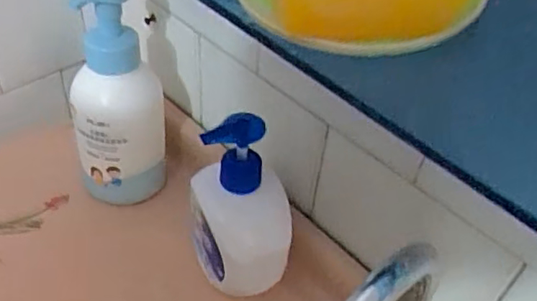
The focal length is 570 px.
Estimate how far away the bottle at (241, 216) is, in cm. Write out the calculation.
Opposite edges: (235, 113), (248, 296)
Actual size ≈ 14.4 cm
Apparent size = √((248 − 235)² + (296 − 113)²) = 183 px
Depth = focal length × actual size ÷ apparent size = 570 × 14.4 ÷ 183 = 44.9 cm
